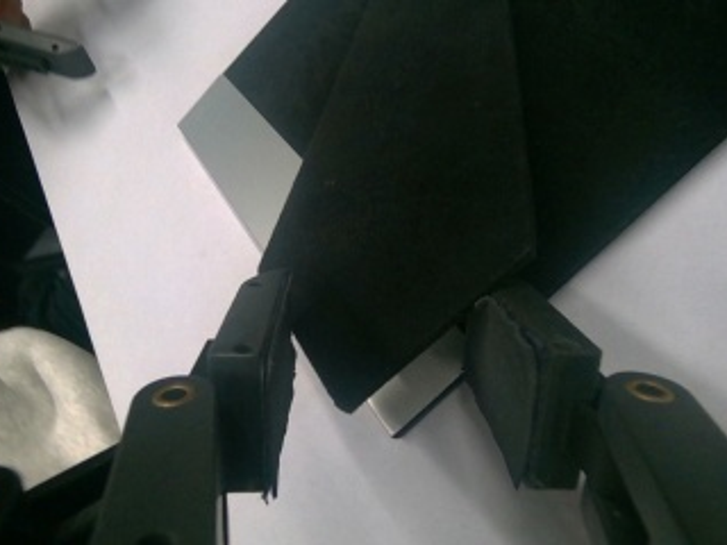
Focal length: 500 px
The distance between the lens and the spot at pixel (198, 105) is 207 mm.
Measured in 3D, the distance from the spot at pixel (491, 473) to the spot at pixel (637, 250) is 58 mm.
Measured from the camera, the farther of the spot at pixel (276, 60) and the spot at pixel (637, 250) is the spot at pixel (276, 60).
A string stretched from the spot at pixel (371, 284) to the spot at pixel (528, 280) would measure 39 mm.
